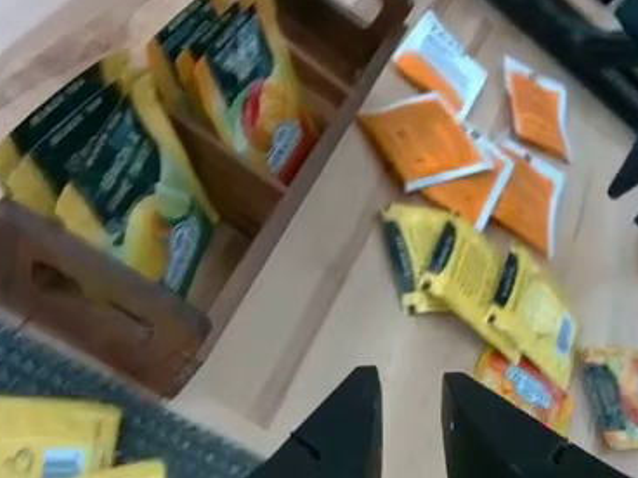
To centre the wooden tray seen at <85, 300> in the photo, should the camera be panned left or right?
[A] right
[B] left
B
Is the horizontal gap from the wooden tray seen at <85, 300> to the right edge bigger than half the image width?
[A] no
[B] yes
B
